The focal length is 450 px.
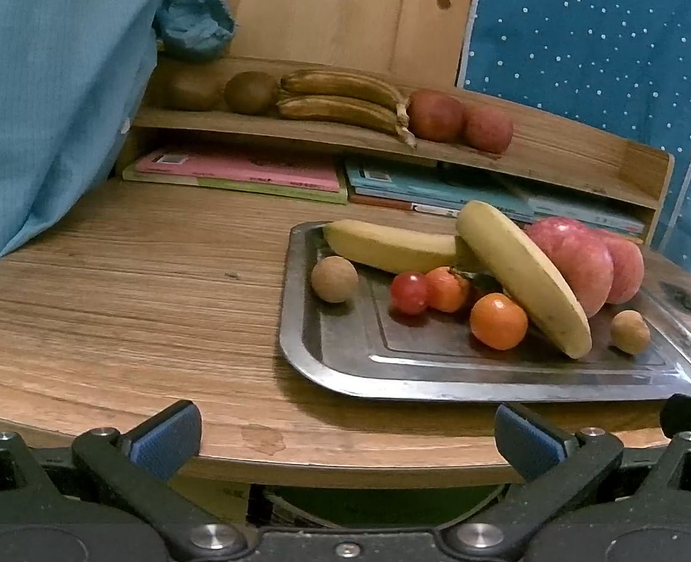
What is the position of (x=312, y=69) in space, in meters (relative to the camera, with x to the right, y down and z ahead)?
(-0.037, -0.242, 0.482)

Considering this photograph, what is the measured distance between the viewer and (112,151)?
1.282 ft

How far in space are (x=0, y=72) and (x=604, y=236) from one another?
45.1 cm

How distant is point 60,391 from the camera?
15.4 centimetres

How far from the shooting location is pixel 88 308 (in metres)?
0.210

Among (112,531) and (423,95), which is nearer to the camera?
(112,531)

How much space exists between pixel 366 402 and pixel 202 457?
7.3 centimetres

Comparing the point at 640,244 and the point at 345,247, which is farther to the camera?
the point at 640,244

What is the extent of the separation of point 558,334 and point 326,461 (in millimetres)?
152

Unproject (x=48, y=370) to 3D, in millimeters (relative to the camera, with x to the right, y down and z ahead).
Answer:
(-127, 37, 163)

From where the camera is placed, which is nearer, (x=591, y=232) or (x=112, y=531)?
(x=112, y=531)

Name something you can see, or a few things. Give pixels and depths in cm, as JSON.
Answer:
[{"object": "metal tray", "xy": [677, 357], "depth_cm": 26.1}, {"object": "wooden shelf", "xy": [574, 145], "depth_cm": 58.3}]

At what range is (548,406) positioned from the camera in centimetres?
19.6

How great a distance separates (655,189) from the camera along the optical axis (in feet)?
1.717

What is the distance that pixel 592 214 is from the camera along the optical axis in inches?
20.90

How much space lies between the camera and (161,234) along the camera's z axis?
1.019ft

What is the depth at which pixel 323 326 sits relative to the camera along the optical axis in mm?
236

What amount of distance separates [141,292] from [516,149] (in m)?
0.506
